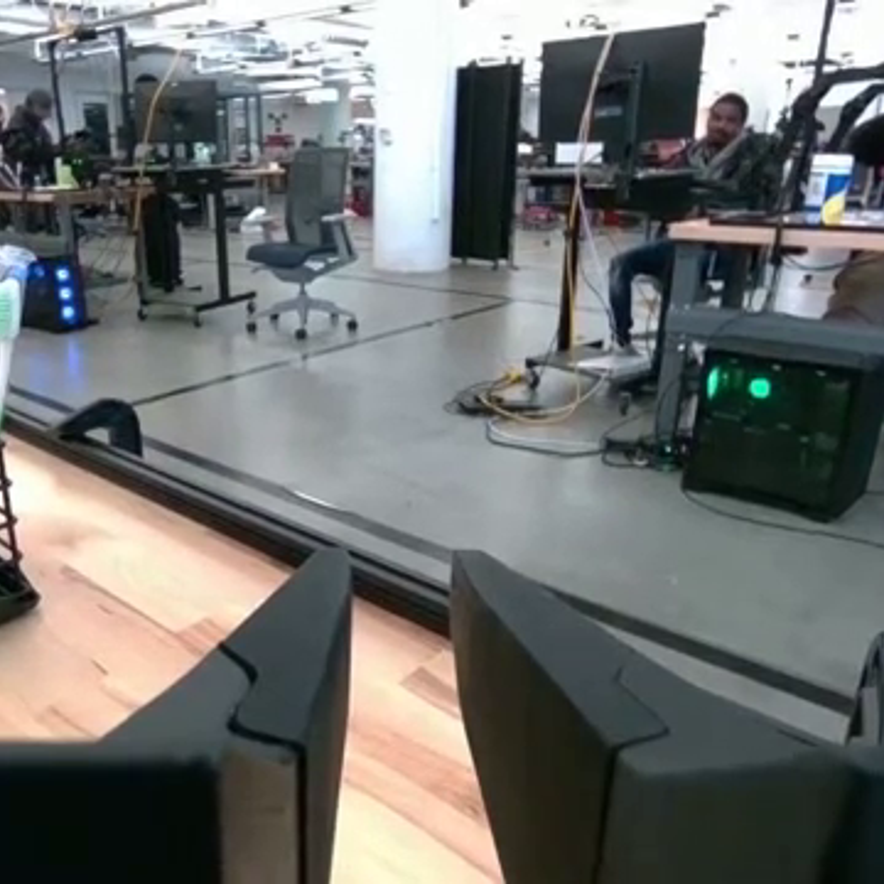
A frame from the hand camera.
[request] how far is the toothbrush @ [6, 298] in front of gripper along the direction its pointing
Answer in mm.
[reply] 292 millimeters.
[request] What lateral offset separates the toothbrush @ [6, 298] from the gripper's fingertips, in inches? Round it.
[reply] Left: 7 inches.
